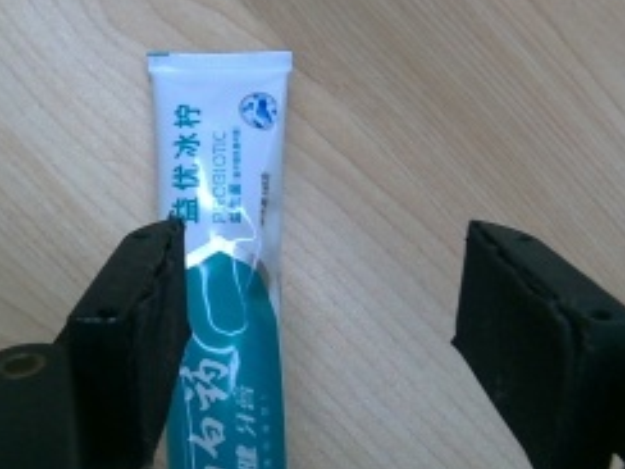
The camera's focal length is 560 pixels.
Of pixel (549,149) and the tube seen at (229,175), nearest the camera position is the tube seen at (229,175).
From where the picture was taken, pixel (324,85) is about 19.2 cm away.
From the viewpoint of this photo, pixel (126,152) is 17.2 cm away.
